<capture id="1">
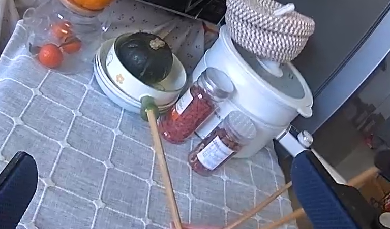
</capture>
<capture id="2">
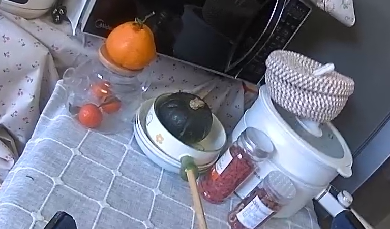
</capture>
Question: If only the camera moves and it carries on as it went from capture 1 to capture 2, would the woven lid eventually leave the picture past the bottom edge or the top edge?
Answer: The bottom edge.

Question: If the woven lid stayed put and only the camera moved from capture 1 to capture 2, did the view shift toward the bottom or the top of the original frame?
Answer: The top.

